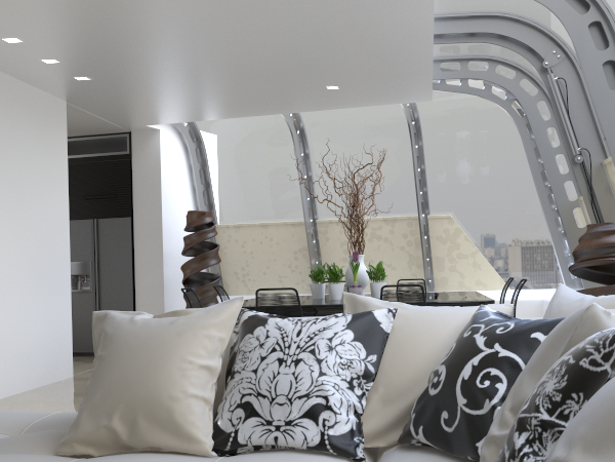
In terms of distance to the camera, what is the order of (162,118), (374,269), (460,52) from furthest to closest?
1. (162,118)
2. (460,52)
3. (374,269)

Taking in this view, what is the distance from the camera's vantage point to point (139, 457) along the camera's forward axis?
9.15 ft

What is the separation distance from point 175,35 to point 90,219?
5.44 m

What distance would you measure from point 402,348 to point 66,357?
7.23 metres

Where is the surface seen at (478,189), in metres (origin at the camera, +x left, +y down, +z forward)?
(-2.16, -0.53, 11.43)

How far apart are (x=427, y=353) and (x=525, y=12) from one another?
549cm

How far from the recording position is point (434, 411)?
264 cm

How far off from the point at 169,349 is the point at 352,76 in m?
6.21

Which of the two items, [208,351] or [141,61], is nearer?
[208,351]

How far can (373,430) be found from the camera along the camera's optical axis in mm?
2874

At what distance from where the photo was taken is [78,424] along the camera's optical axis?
2952 mm

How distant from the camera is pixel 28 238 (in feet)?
28.9

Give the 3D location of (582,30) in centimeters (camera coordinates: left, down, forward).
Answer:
(-196, -143, 642)

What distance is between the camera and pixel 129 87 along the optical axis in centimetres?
918

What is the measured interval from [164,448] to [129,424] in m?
0.14

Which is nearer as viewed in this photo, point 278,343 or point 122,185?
point 278,343

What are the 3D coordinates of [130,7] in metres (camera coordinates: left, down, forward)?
(1.22, -1.54, 6.47)

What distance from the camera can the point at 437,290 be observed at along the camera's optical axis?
11.9m

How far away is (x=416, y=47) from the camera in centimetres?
770

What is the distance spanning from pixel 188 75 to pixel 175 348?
19.8ft

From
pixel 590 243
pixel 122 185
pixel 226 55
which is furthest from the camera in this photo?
pixel 122 185

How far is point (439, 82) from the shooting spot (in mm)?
10205

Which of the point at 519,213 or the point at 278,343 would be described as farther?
the point at 519,213
